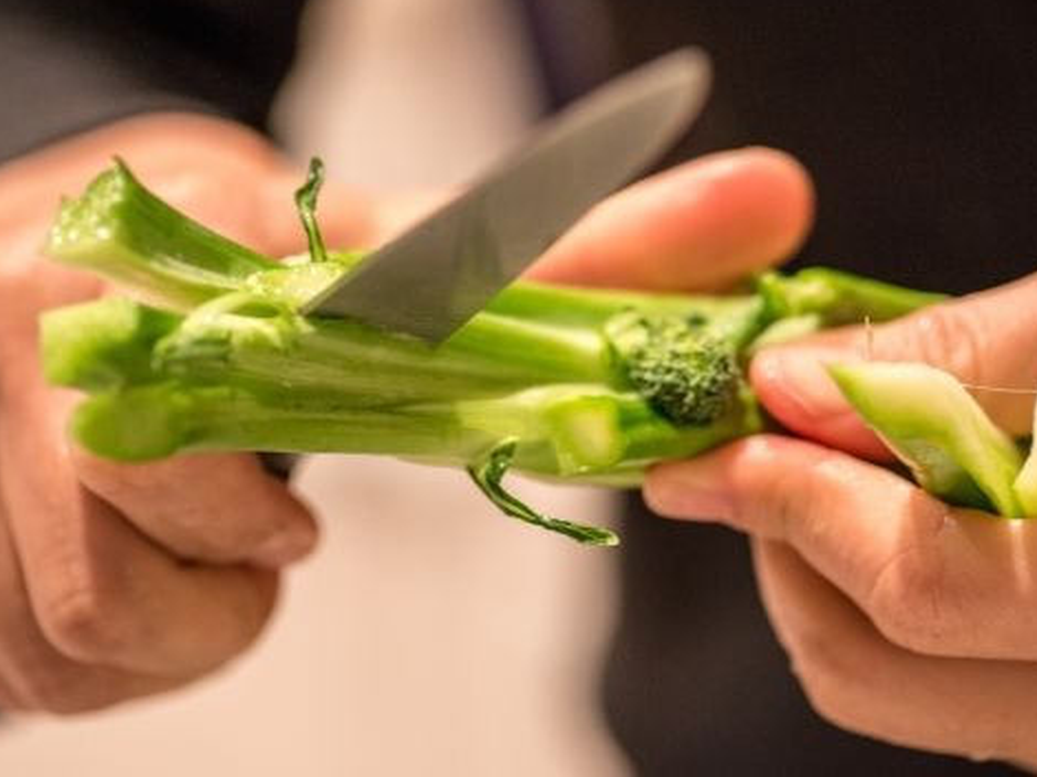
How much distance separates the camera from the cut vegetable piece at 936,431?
42.3cm.
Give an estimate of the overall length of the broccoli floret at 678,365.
2.6cm.
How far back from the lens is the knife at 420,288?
42.1cm.
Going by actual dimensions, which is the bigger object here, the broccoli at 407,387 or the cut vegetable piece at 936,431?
The broccoli.
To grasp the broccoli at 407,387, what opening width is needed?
4.9cm.
